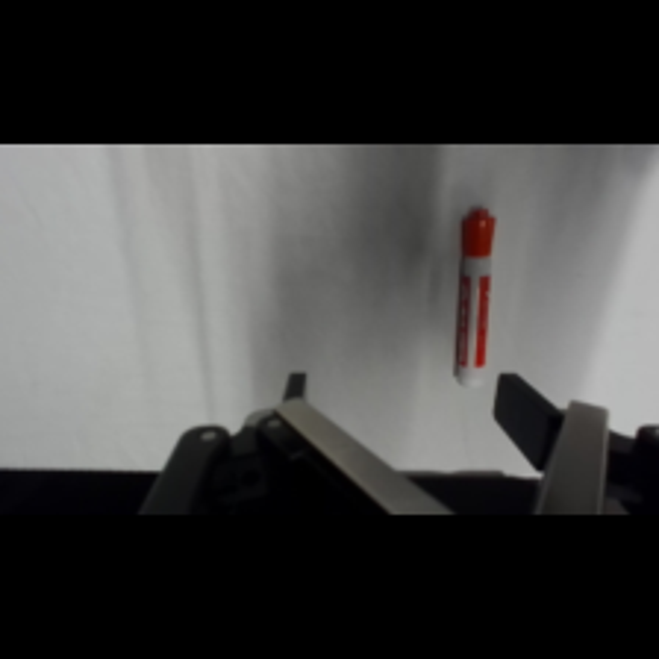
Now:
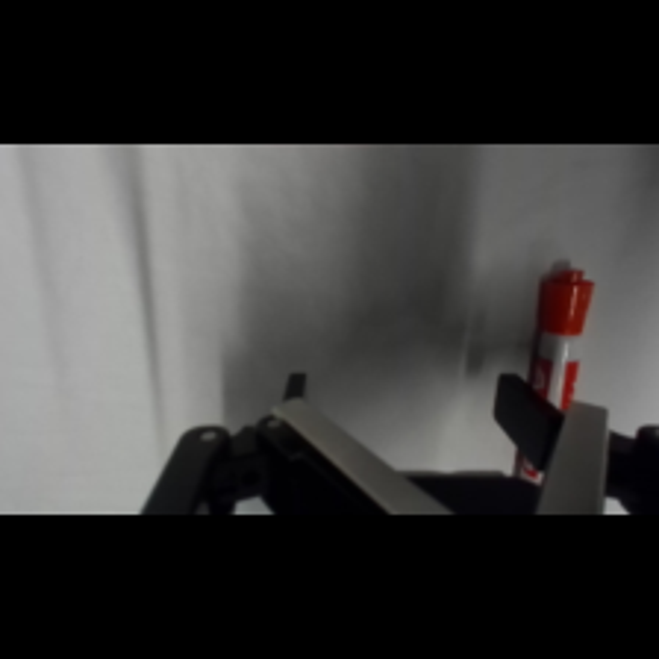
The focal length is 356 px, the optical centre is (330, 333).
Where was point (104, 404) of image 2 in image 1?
[157, 322]
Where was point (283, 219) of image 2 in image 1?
[277, 181]
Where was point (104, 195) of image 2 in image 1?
[153, 169]
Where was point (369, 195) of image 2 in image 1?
[335, 161]
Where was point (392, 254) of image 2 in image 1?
[355, 203]
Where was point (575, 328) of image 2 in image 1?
[485, 250]
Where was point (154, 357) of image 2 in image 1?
[191, 286]
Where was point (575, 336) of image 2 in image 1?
[486, 257]
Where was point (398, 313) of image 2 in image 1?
[361, 247]
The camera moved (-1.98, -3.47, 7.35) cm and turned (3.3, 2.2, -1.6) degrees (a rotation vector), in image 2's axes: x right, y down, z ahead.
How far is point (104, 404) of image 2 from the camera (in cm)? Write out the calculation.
Same point in image 1: (157, 322)
Lens distortion: small
With the camera's turn undone = (157, 322) rotated by (-3.3, -2.2, 1.6) degrees = (140, 337)
Disparity in y = 337 - 404 = -67 px
Pixels from centre = 337 - 333 = 4 px
Depth = (focal length · move down - pixels from centre · move ahead) / disparity = (356 · (-3.47) - 4 · 7.35) / (-67) = (-1235.32 - 29.4) / (-67) = -1264.72 / (-67) = 18.9 cm
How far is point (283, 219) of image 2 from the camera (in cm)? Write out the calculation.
Same point in image 1: (277, 181)
Lens distortion: small
With the camera's turn undone = (277, 181) rotated by (-3.3, -2.2, 1.6) degrees = (268, 202)
Disparity in y = 202 - 219 = -17 px
Pixels from centre = 202 - 333 = -131 px
Depth = (focal length · move down - pixels from centre · move ahead) / disparity = (356 · (-3.47) - (-131) · 7.35) / (-17) = (-1235.32 - (-962.85)) / (-17) = -272.47 / (-17) = 16.0 cm
